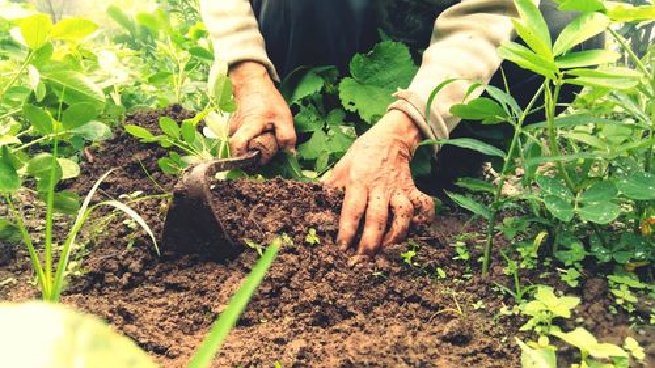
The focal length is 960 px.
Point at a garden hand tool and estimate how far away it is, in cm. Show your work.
Location: (201, 206)
Edge pixels: (176, 252), (265, 132)
Apparent span = sqrt((265 - 176)^2 + (252 - 132)^2) = 149 px
Actual span ≈ 17.9 cm
Distance from the camera = focal length * actual span / apparent span = 960 * 17.9 / 149 = 115.3 cm
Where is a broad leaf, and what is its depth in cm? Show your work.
Location: (468, 146)
Edge pixels: (423, 140), (503, 152)
Apparent span = sqrt((503 - 423)^2 + (152 - 140)^2) = 81 px
Actual span ≈ 9.4 cm
Distance from the camera = focal length * actual span / apparent span = 960 * 9.4 / 81 = 111.4 cm
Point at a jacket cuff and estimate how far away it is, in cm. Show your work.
Location: (419, 117)
Edge pixels: (397, 92), (440, 147)
Apparent span = sqrt((440 - 397)^2 + (147 - 92)^2) = 70 px
Actual span ≈ 9.4 cm
Distance from the camera = focal length * actual span / apparent span = 960 * 9.4 / 70 = 128.9 cm
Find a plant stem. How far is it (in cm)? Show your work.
Location: (502, 182)
Edge pixels: (482, 275), (541, 85)
Apparent span = sqrt((541 - 482)^2 + (275 - 85)^2) = 199 px
Actual span ≈ 22.4 cm
Distance from the camera = focal length * actual span / apparent span = 960 * 22.4 / 199 = 108.1 cm
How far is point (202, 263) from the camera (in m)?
1.17
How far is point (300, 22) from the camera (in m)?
1.54
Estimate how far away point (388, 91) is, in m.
1.46
